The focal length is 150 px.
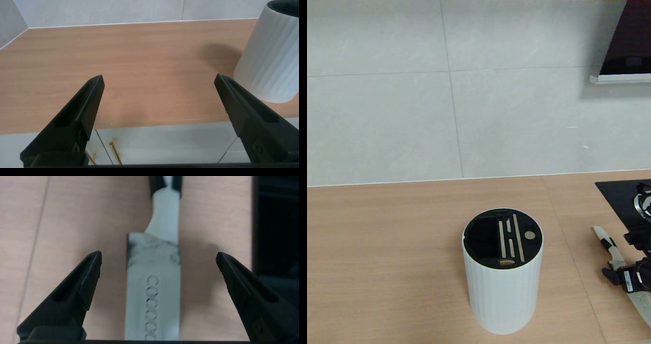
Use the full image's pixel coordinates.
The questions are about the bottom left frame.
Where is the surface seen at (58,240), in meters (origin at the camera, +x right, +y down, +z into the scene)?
(-0.081, -0.017, 0.137)

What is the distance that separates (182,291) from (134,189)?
0.108 meters

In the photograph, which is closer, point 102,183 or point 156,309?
point 156,309

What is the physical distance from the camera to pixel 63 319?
0.218 feet

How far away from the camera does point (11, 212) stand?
0.454ft

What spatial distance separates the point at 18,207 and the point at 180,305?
0.568 feet

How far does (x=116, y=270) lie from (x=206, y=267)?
0.082m

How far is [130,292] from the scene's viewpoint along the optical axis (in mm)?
124

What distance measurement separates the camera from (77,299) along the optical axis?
81 mm

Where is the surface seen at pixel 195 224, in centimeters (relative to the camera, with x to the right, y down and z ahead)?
(4.6, -3.4, 14.7)

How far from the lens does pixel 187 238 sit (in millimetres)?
144

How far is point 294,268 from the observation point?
13.9cm

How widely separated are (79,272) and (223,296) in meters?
0.122

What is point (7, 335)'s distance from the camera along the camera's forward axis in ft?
0.401

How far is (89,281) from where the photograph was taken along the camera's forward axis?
0.318 feet
